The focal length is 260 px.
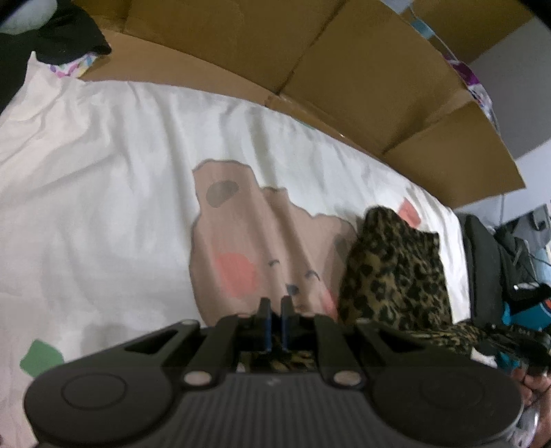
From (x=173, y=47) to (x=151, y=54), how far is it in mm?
39

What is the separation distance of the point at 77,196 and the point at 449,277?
1.697ft

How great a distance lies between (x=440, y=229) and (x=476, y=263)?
0.145m

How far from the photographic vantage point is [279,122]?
0.925 ft

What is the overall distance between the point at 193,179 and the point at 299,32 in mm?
243

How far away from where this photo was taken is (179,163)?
202mm

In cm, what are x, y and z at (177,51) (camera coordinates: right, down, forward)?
(-14.2, -28.7, 27.8)

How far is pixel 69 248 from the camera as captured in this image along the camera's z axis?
0.141m

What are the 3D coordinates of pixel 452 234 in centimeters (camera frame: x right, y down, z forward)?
(33.8, -1.5, 38.9)

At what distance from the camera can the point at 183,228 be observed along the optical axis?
0.619 ft

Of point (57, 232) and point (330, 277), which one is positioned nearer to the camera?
point (57, 232)

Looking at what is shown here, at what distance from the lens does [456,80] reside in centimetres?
22.8

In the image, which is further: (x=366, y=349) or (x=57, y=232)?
(x=57, y=232)

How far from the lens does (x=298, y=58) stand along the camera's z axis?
278 mm

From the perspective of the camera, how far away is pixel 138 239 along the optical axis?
0.169 m

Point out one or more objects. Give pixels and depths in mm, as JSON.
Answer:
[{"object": "white bedsheet", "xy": [103, 190], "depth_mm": 165}]

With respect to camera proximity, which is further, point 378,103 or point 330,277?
point 378,103

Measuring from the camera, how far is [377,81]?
0.280m
